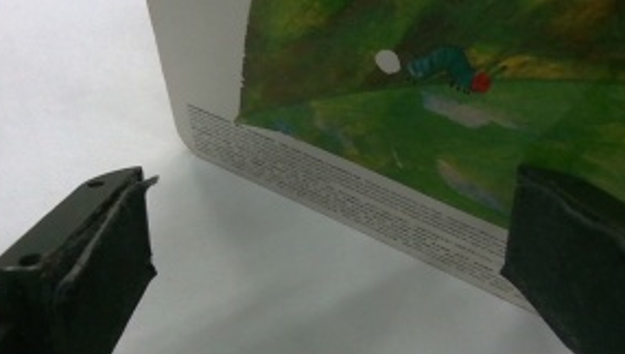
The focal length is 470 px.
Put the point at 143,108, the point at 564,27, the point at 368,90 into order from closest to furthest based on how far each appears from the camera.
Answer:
1. the point at 564,27
2. the point at 368,90
3. the point at 143,108

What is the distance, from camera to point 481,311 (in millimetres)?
136

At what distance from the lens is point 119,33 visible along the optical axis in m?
0.187

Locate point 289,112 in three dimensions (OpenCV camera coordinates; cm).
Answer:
(-0.5, -1.5, 11.0)

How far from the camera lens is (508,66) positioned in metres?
0.077

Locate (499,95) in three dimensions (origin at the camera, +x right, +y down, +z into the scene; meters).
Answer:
(0.032, -0.014, 0.082)

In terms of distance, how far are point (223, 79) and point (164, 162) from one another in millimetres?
52

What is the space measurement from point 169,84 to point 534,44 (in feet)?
0.305

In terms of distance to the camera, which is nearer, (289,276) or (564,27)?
(564,27)

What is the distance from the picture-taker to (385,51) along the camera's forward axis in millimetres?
87

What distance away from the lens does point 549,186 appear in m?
0.082

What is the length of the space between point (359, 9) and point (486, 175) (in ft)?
0.136

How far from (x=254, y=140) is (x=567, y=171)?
7.5 cm

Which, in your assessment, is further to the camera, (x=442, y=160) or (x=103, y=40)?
(x=103, y=40)

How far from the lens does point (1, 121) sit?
0.156 m

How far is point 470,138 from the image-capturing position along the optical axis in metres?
0.091

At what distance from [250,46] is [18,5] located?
151mm

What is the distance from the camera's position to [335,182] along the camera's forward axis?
0.408ft

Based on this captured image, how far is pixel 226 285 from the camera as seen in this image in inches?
5.23

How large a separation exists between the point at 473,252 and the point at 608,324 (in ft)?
0.154

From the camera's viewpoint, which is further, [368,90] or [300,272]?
[300,272]

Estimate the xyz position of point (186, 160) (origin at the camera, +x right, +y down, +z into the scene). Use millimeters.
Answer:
(-42, -6, 155)

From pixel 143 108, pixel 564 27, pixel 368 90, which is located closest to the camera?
pixel 564 27
